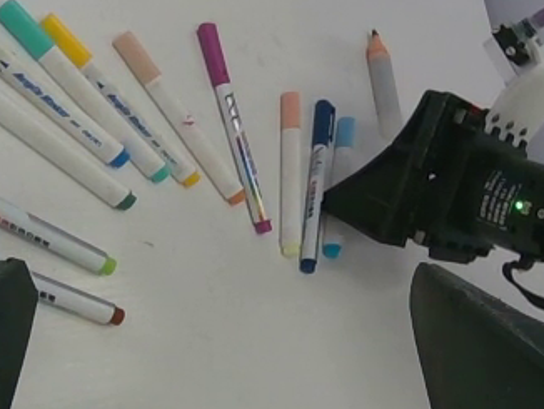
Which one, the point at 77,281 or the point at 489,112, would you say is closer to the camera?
the point at 77,281

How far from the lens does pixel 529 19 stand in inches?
15.93

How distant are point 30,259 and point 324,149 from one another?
24.9 centimetres

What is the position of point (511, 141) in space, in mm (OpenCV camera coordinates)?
(146, -39, 407)

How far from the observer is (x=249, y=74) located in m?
0.456

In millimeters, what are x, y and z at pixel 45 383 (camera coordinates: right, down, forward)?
(-102, 81, 290)

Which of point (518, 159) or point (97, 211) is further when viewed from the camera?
point (518, 159)

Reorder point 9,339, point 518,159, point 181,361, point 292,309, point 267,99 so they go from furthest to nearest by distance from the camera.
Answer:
point 267,99, point 292,309, point 518,159, point 181,361, point 9,339

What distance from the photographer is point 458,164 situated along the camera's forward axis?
1.319 feet

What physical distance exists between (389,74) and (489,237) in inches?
8.77

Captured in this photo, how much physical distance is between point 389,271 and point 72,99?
292 mm

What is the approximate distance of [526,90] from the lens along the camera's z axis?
39.7 cm

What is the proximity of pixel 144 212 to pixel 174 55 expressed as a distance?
0.356 ft

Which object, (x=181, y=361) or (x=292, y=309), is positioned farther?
(x=292, y=309)

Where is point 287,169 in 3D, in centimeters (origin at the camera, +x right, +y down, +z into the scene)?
(1.1, -2.4, 45.4)

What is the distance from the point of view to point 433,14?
0.721m

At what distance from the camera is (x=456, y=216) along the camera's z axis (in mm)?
413

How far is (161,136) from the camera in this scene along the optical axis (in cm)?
36.7

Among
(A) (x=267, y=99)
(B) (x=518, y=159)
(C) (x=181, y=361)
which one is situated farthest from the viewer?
(A) (x=267, y=99)

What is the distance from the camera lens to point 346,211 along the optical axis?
45.7cm

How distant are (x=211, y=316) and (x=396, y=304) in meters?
0.198

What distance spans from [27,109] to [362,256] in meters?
0.280

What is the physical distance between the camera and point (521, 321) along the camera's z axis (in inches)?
4.20
